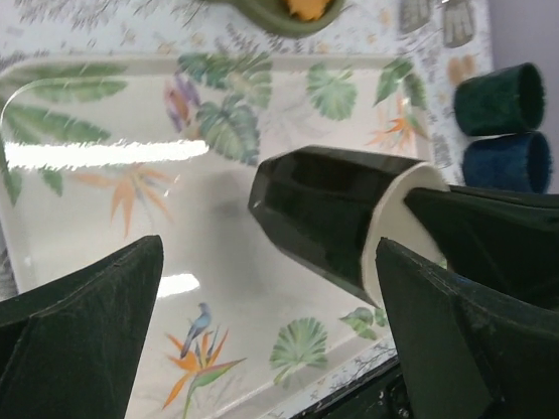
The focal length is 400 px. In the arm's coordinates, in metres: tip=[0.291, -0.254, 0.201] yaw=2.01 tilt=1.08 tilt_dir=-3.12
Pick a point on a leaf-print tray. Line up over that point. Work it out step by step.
Leaf-print tray: pixel (112, 150)
Where the gripper would land: (125, 235)
Error right in the image ≈ -0.012 m
Error up in the image ≈ 0.061 m
Image right, in the arm's axes = (cos(yaw), sin(yaw)) = (cos(2.01), sin(2.01)) = (-0.425, 0.905)
Image up, in the arm's axes = (-sin(yaw), cos(yaw)) = (-0.905, -0.425)
Move = error right · image right + error up · image up = -0.012 · (-0.425, 0.905) + 0.061 · (-0.905, -0.425) = (-0.050, -0.037) m
Target = tip + move = (0.291, -0.254) + (-0.050, -0.037) = (0.241, -0.291) m
Distance to move = √((-0.050)² + (-0.037)²) = 0.062 m
Lined up to begin with (within 0.02 m)? 0.062 ≥ 0.02, so no
